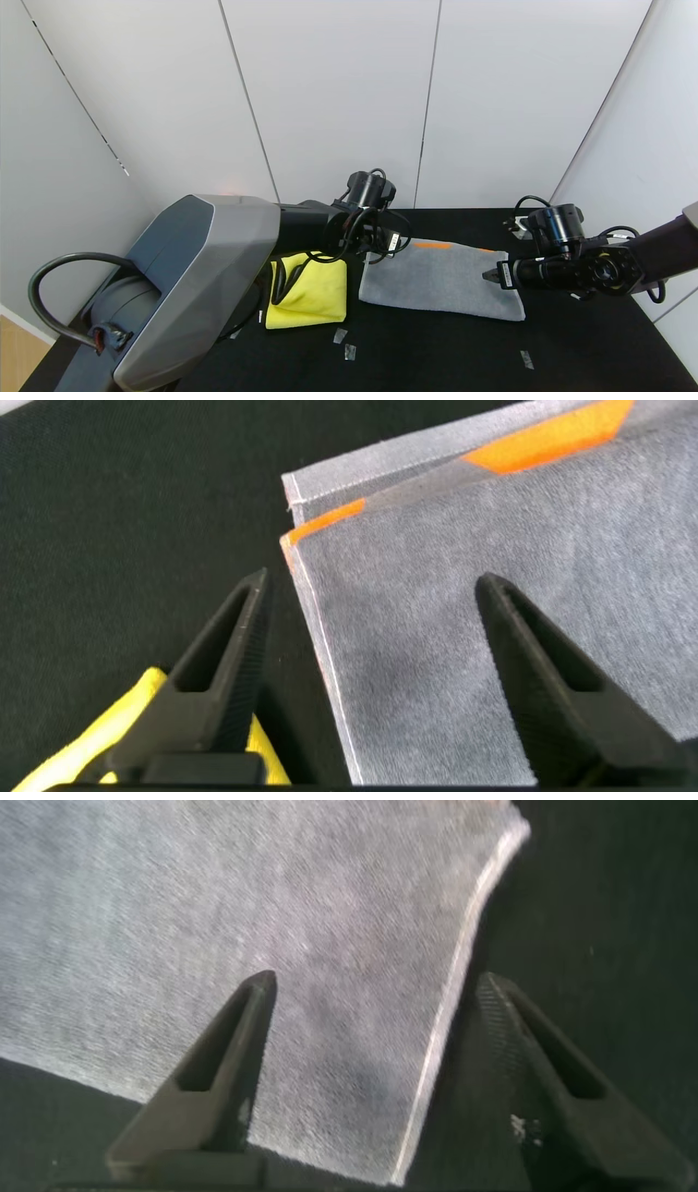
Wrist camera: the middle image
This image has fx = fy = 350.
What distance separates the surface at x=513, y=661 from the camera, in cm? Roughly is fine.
10 cm
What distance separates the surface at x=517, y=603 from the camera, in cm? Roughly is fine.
11 cm
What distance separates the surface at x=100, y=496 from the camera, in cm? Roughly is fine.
21 cm
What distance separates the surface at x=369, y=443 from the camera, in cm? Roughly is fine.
21 cm
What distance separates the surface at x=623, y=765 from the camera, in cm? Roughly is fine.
6 cm
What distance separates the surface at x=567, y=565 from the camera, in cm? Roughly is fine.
19 cm
